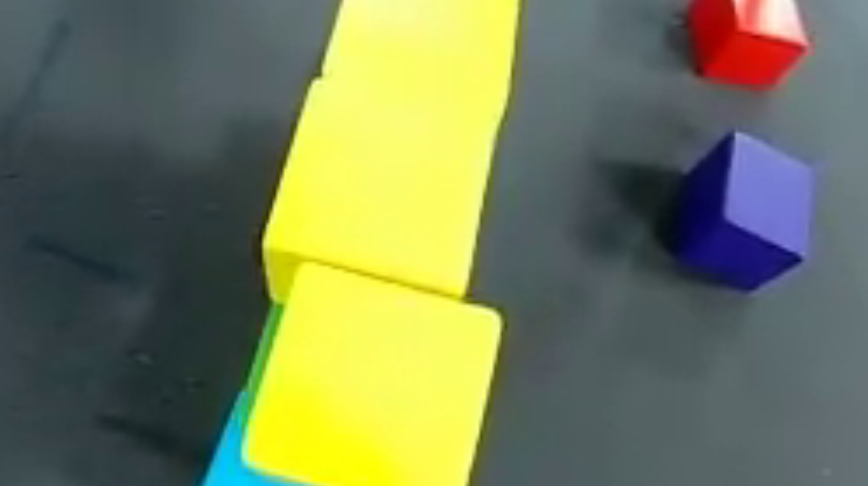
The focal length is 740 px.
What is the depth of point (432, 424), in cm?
9.9
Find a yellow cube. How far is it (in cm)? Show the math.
Position in the image: (376, 372)
Edges: (266, 363), (479, 420)
Size in pixels = sqrt((479 - 266)^2 + (420 - 363)^2) = 220 px
Physical size: about 3.1 cm
Distance from the camera = focal length * physical size / size in pixels = 740 * 3.1 / 220 = 10.4 cm
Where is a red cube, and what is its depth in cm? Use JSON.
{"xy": [743, 22], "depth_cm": 20.7}
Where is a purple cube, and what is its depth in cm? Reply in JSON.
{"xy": [743, 204], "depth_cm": 18.2}
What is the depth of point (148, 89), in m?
0.22
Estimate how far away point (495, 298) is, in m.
0.20
